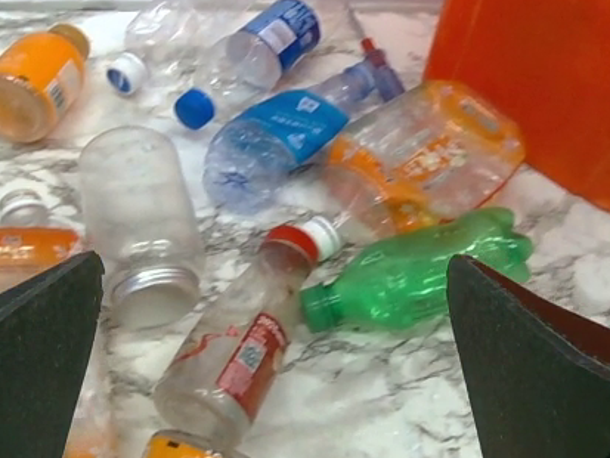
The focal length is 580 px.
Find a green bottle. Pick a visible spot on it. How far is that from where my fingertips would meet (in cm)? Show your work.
Where the fingertips would meet: at (274, 268), depth ≈ 14.9 cm
Green bottle: at (392, 287), depth ≈ 37.5 cm
Ahead = object depth − fingertip depth = 37.5 − 14.9 = 22.6 cm
Right of the fingertips ≈ 6.6 cm
Down from the fingertips ≈ 4.1 cm
Distance = √(ahead² + right² + down²) = √(22.6² + 6.6² + 4.1²) = 23.9 cm
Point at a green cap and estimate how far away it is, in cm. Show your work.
Position in the image: (319, 302)
Opposite edges: (319, 285), (324, 330)
Span in pixels = √((324 − 319)² + (330 − 285)²) = 45 px
Physical span ≈ 2.9 cm
Distance = focal length × physical span / span in pixels = 580 × 2.9 / 45 = 37.4 cm
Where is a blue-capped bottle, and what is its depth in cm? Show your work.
Position in the image: (244, 65)
Opposite edges: (239, 31), (277, 82)
Span in pixels = √((277 − 239)² + (82 − 31)²) = 64 px
Physical span ≈ 5.5 cm
Distance = focal length × physical span / span in pixels = 580 × 5.5 / 64 = 49.8 cm
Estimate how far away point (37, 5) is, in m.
0.597
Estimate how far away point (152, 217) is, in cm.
37.0
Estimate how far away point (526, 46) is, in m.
0.470
